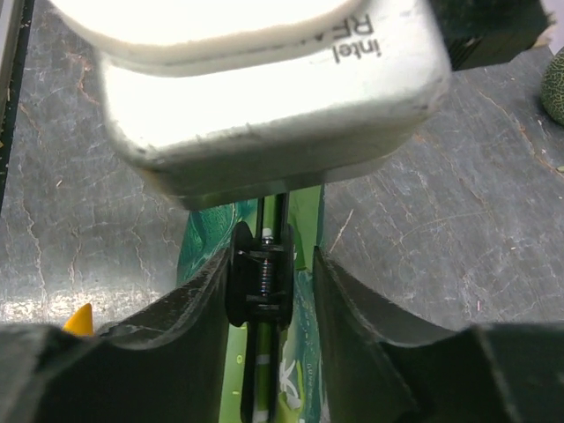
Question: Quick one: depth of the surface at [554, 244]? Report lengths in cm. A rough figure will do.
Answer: 42

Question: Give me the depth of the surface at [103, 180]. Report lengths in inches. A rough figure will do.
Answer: 14

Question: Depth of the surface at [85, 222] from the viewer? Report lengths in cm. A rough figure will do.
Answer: 35

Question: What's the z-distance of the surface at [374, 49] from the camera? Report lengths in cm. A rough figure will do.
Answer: 4

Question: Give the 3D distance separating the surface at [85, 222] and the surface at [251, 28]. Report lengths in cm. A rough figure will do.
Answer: 36

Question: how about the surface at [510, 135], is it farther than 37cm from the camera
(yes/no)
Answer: yes

